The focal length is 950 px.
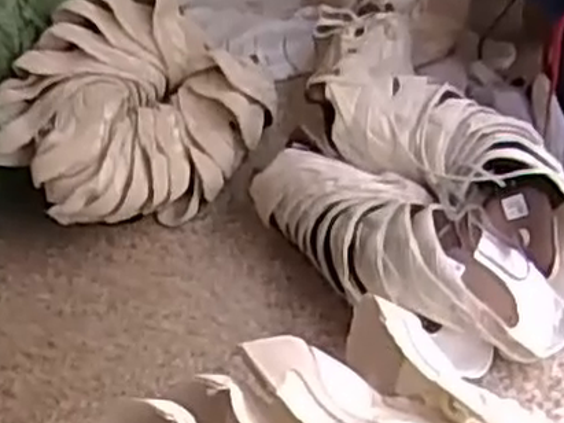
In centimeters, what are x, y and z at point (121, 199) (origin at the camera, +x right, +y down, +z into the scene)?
(-20.6, -1.5, 122.2)

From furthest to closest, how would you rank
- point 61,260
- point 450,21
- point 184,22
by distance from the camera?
point 450,21
point 184,22
point 61,260

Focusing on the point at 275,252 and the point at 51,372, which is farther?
the point at 275,252

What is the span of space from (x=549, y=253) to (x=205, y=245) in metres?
0.46

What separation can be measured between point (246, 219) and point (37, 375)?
36.7 centimetres

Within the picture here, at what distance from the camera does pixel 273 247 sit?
1286mm

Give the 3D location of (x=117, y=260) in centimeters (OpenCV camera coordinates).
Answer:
(-22.5, 6.7, 129.9)

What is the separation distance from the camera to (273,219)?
1.23 m

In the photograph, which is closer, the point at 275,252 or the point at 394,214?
the point at 394,214

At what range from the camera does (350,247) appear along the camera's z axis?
1094 mm

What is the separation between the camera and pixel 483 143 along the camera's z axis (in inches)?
44.74

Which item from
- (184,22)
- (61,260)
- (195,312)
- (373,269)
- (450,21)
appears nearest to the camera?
(373,269)

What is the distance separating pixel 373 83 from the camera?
47.60 inches

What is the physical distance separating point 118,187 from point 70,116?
13.3 cm

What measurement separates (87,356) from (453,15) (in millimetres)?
868

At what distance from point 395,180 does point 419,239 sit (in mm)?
167

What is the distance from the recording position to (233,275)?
1.25 m

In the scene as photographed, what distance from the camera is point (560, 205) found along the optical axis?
112.0 cm

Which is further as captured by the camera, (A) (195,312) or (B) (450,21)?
(B) (450,21)

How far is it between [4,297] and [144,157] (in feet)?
0.86

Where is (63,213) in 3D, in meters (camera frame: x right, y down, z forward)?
(-0.275, 0.003, 1.200)

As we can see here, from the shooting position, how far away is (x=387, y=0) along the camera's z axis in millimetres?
1577

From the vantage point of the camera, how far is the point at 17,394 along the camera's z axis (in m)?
1.10
